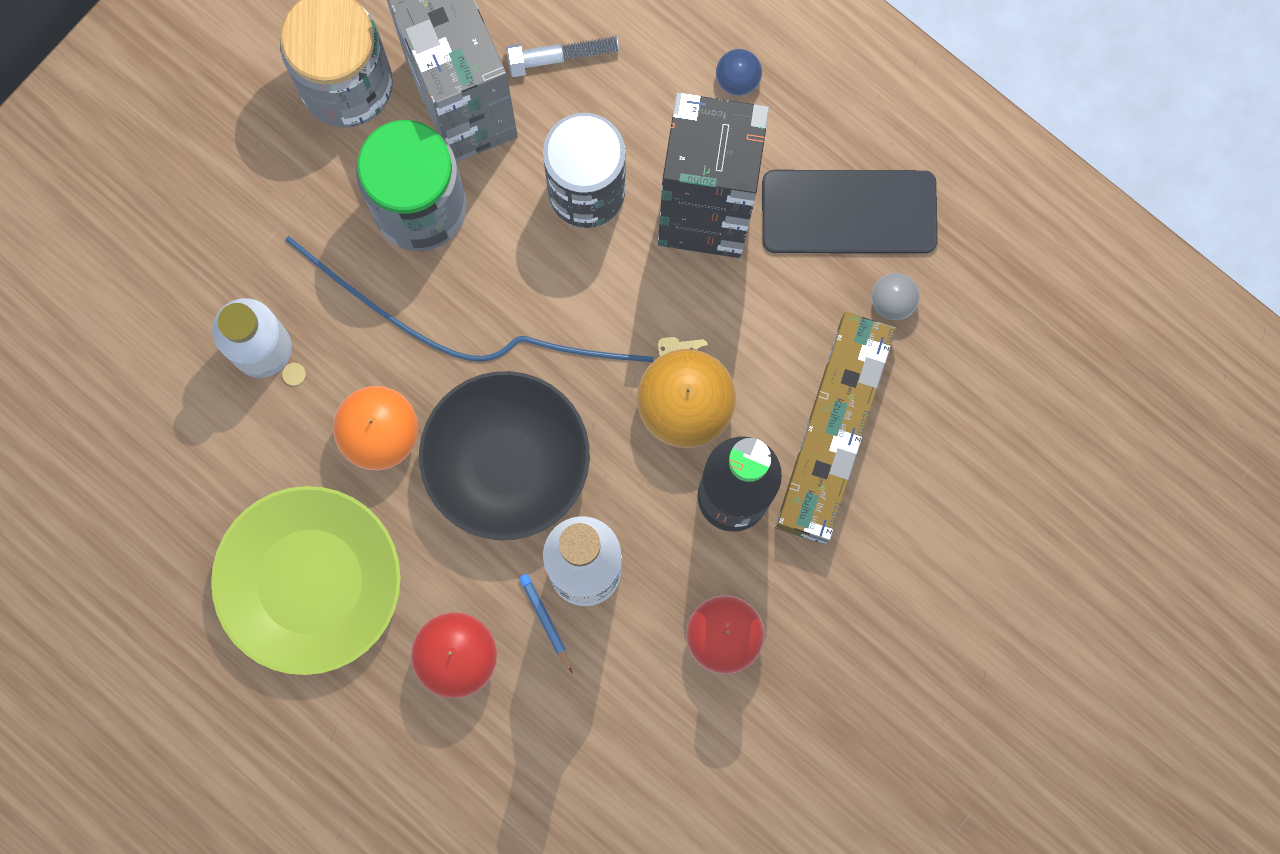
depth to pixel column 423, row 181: 159 centimeters.
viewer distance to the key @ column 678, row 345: 170 centimeters.
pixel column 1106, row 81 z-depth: 254 centimeters.
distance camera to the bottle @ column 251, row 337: 160 centimeters.
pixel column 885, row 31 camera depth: 175 centimeters.
